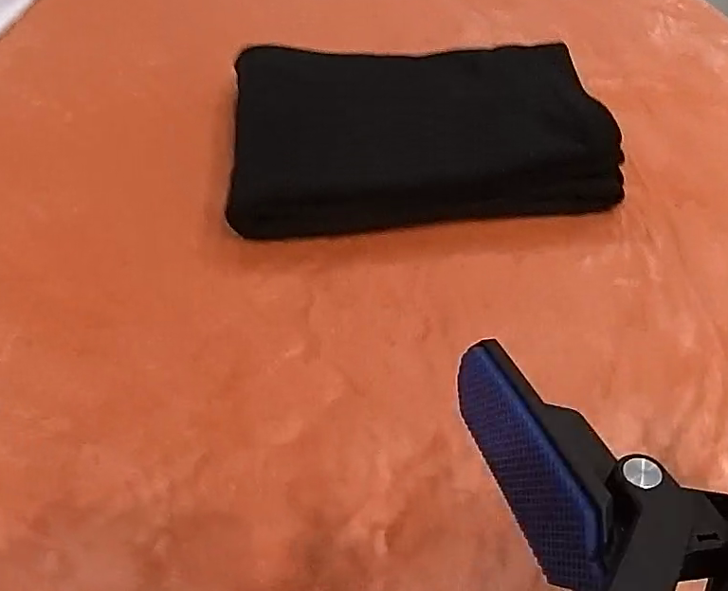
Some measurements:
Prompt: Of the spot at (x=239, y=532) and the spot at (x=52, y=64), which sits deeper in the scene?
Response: The spot at (x=52, y=64) is more distant.

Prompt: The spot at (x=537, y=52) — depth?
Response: Maybe 48.7 cm.

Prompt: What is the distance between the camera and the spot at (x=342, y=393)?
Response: Looks like 32.8 cm.

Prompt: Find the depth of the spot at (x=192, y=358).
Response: I'd estimate 34.2 cm.

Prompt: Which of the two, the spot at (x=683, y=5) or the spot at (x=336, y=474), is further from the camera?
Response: I think the spot at (x=683, y=5).

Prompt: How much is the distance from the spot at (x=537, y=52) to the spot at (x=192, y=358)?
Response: roughly 39.4 cm

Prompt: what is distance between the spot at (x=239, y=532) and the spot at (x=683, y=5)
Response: roughly 91.6 cm

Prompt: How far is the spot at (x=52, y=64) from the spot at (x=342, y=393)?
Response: Roughly 59.8 cm.

